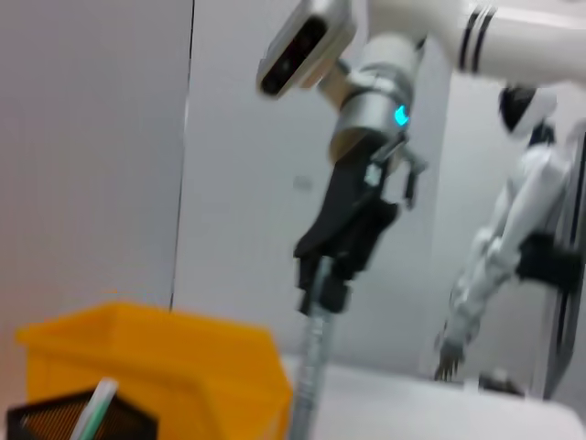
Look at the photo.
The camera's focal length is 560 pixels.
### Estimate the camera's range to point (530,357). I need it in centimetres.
236.1 cm

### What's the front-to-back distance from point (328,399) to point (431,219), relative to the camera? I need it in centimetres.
11.7 cm

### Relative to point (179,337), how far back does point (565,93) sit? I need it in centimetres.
173.0 cm

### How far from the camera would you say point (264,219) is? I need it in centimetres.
86.8 cm

